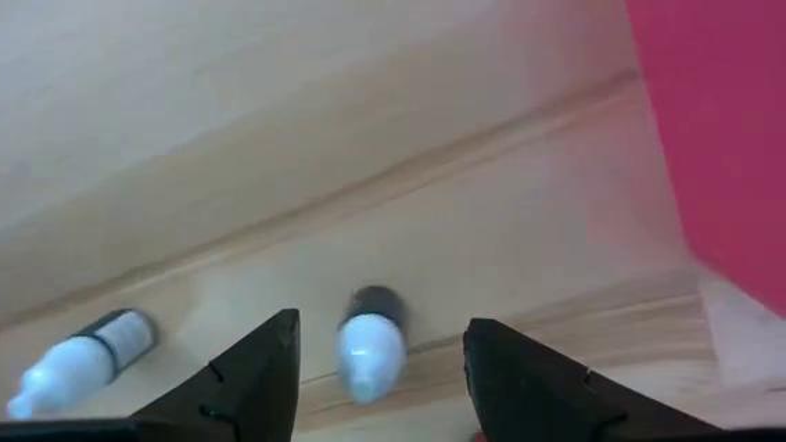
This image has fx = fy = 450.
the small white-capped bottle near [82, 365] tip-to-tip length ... 1.9 inches.
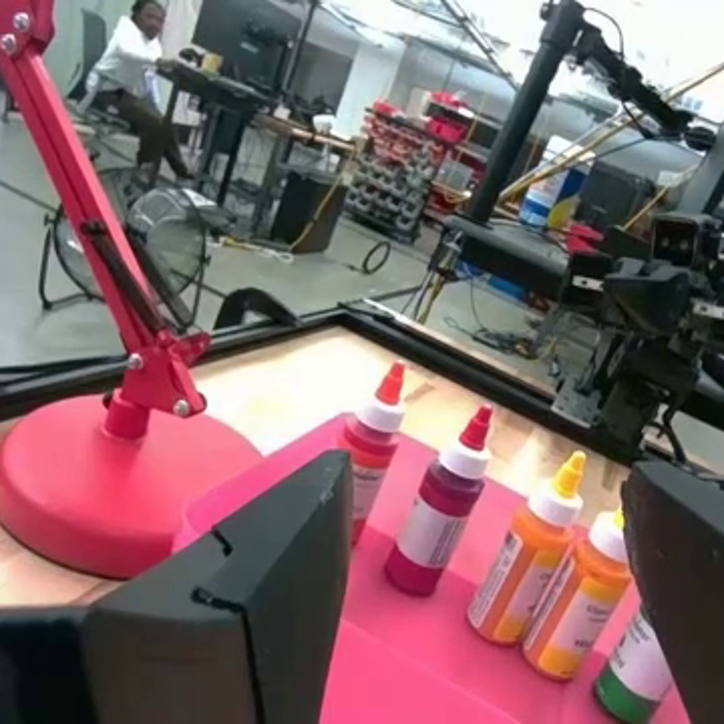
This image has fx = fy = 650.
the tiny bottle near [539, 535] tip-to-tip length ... 4.9 inches.
